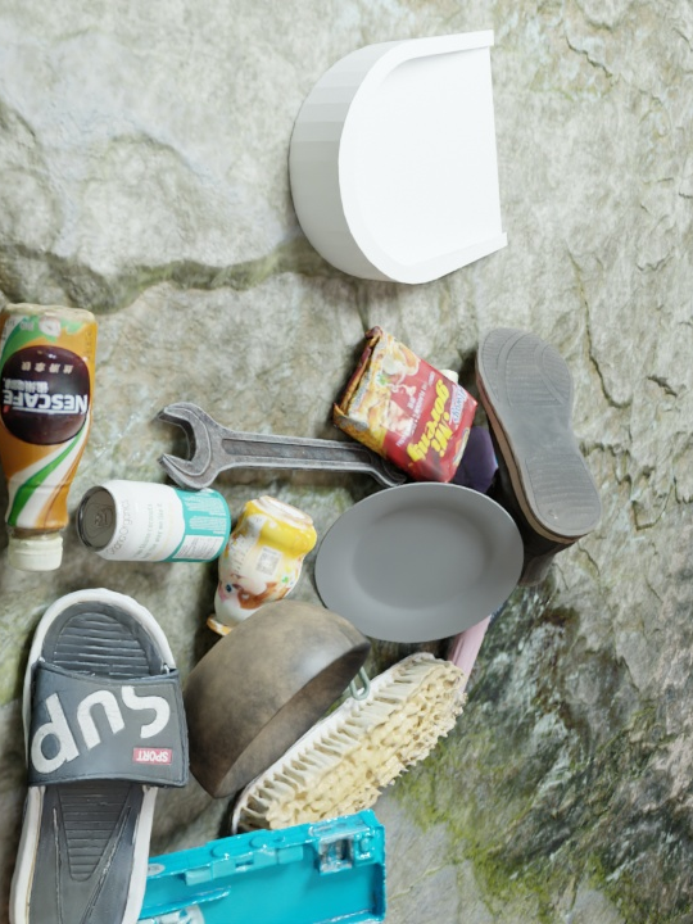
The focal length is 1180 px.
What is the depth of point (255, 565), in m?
0.873
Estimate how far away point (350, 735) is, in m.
1.006
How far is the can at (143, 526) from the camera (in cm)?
82.5
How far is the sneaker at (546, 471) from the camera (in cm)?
107.4
